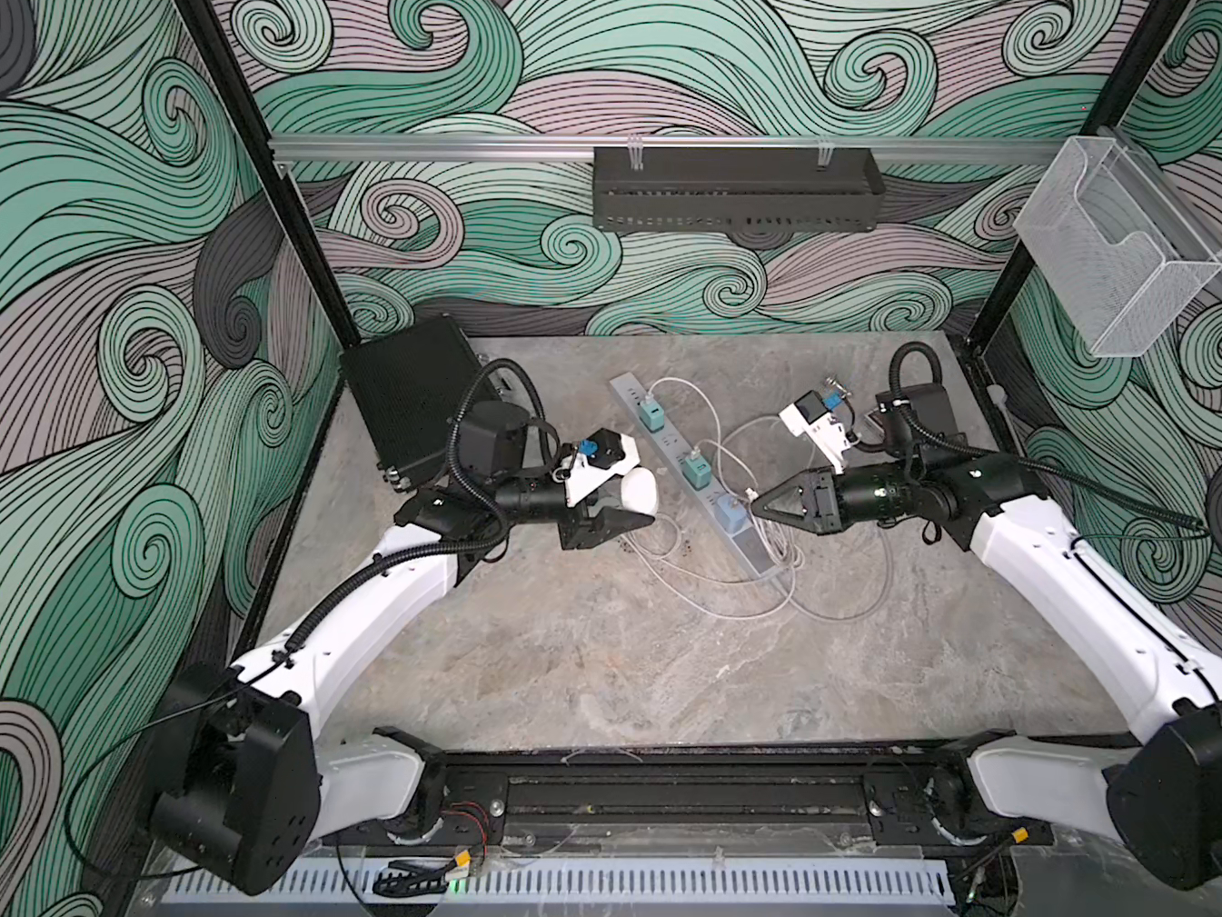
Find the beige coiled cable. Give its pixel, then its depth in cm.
(781, 616), 89.9 cm
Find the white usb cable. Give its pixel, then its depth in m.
(794, 576), 0.930 m
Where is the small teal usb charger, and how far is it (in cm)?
(653, 418), 103.5 cm
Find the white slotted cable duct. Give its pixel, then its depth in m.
(449, 882), 0.708 m
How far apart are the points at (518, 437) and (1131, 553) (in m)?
0.85
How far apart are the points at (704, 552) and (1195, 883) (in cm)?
61.3
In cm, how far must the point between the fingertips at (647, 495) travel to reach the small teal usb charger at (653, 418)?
28.8
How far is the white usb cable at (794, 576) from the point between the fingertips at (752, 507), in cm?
25.1
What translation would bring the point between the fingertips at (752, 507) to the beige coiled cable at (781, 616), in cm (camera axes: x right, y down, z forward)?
6.8, 17.7, 16.3
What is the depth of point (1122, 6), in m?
0.83
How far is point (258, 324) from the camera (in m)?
0.98
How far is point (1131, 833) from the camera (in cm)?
44.5
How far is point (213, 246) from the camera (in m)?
0.88
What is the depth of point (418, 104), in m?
0.94
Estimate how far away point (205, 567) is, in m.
0.86
